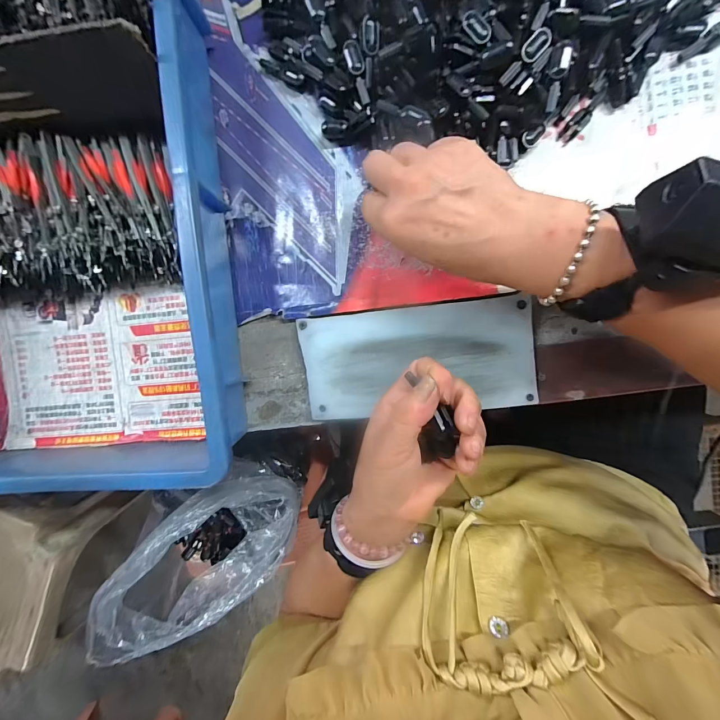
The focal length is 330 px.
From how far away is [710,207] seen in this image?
135 mm

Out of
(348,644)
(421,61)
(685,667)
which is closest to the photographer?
(685,667)

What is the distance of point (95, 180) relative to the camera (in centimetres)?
26.0

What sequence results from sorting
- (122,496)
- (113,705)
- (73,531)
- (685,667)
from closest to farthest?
1. (685,667)
2. (73,531)
3. (122,496)
4. (113,705)

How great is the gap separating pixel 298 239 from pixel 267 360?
0.114 meters

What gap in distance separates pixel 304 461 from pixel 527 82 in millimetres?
484

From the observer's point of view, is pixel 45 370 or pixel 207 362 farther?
pixel 45 370

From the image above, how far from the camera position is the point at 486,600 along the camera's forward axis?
0.238m

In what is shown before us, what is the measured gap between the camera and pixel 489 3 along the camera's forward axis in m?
0.245

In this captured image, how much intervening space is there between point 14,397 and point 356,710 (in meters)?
0.407

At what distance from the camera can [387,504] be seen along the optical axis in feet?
0.760

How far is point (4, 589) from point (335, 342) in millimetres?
988

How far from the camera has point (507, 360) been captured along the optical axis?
0.285m

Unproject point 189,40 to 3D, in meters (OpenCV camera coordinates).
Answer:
(-0.128, -0.239, 0.251)

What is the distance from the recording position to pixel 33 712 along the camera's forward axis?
1264 millimetres

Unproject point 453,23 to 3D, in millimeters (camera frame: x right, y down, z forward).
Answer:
(70, -253, 252)

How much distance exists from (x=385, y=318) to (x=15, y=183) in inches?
12.10

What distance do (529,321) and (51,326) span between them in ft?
1.469

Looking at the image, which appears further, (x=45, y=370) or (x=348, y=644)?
(x=45, y=370)

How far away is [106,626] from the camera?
358 millimetres

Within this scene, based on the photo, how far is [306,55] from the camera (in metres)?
0.278

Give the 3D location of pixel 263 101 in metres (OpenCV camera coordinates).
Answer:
(-0.086, -0.230, 0.298)

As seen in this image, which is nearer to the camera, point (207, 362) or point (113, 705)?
point (207, 362)
